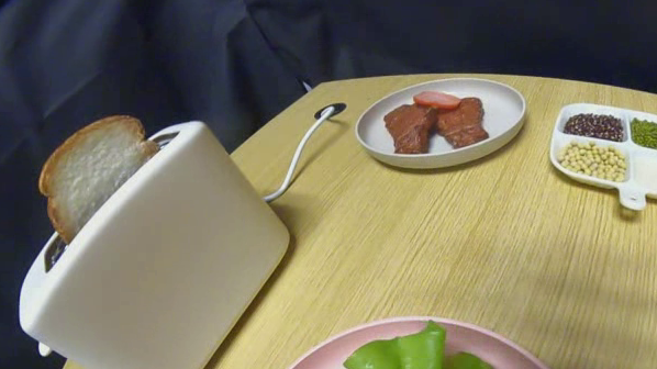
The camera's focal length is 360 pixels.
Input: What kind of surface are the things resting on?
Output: They are on a light wood-grain table with a curved edge.
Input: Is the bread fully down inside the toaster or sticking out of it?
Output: Sticking out of the top
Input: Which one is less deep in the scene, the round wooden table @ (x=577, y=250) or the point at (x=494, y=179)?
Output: the round wooden table @ (x=577, y=250)
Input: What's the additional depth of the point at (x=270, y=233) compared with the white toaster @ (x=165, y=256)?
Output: 7.7 cm
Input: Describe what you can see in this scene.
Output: A white toaster with a slice of bread in it stands on the left of a wooden table, with a white cord running behind it. Further back are a white plate holding two brown pieces that look like meat with a pinkish-red slice on top, and a white divided tray of what look like beans. At the front, a pink plate holding something bright green is partly in view.
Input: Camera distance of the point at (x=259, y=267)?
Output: 30.1 cm
